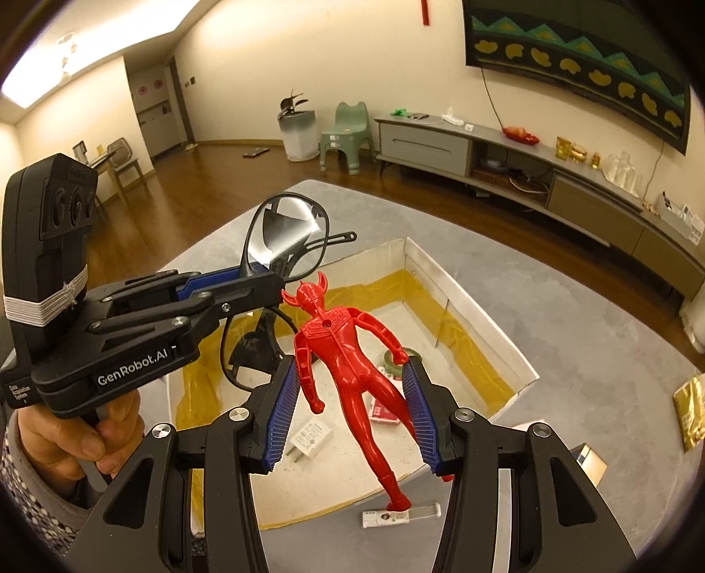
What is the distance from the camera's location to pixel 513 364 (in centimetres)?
20.4

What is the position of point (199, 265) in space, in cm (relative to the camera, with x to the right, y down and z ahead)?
(-33.1, -6.0, 53.9)

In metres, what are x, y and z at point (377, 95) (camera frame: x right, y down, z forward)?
(0.216, -1.475, 1.654)

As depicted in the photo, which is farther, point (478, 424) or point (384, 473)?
point (384, 473)

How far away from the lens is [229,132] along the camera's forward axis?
3.212 m

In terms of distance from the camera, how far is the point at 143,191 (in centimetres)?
269.1

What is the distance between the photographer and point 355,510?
8.57 inches

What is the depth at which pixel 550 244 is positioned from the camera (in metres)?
1.164

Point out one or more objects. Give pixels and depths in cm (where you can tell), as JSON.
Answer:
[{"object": "tape roll", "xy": [391, 370]}, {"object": "red packet", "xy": [381, 410]}, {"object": "small carton", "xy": [588, 459]}, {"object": "glasses", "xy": [282, 238]}, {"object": "white stick", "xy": [401, 516], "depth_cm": 20.3}, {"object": "white charger plug", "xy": [308, 439], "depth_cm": 26.1}]

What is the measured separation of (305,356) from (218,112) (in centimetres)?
448.2

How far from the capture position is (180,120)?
3.797m

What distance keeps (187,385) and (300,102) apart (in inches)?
94.53

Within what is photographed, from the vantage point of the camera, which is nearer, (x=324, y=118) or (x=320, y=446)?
(x=320, y=446)

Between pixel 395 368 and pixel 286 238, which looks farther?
pixel 395 368

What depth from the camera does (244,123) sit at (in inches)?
113.34

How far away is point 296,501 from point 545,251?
4.864ft

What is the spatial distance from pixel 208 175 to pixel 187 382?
9.545 feet

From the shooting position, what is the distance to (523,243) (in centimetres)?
119.2
